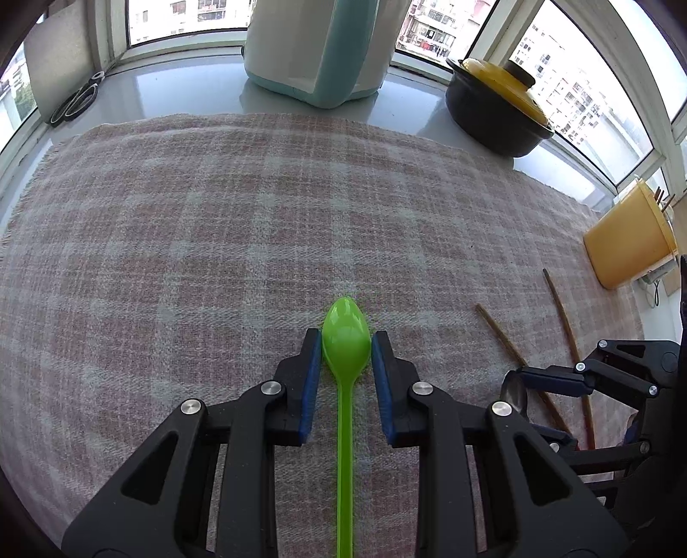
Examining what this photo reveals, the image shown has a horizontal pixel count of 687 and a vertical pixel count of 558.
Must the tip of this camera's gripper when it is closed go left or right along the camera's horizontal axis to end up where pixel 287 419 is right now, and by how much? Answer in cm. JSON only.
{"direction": "left", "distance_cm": 1.7}

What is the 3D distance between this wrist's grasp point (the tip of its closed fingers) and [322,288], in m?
0.030

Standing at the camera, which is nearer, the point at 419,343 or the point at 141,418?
the point at 141,418

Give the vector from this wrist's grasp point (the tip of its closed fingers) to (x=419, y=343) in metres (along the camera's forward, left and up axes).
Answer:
(0.011, -0.043, -0.006)

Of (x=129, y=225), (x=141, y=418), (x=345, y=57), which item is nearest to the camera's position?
(x=141, y=418)

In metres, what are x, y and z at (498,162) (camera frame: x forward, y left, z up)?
(0.272, -0.194, 0.136)

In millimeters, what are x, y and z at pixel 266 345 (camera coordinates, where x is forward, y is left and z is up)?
(122, 38, -36)

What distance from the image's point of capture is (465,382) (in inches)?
5.38

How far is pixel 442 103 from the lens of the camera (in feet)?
1.040

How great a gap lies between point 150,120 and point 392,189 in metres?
0.237

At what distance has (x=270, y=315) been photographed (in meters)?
0.129

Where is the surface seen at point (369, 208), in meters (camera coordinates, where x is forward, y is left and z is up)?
(0.176, -0.017, 0.042)

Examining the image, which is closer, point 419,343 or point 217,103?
point 419,343

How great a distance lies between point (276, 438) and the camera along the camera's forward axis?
67 mm

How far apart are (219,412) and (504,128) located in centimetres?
36.3

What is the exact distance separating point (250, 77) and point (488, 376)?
34.7cm

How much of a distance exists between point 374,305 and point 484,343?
0.081m

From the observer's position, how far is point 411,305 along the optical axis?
0.151 metres

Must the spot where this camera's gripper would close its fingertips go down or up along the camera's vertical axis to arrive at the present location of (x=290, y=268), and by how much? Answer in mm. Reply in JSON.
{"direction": "up", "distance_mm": 36}

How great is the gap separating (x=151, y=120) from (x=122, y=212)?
0.117m

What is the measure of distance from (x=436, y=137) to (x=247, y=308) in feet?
0.841

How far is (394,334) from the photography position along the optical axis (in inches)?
5.55

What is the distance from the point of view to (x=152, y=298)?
0.376ft

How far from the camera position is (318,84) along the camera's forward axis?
0.174 metres

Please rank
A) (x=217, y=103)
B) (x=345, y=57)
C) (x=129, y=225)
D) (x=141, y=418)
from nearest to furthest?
(x=141, y=418) → (x=129, y=225) → (x=345, y=57) → (x=217, y=103)

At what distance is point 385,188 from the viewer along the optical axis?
18.9 cm
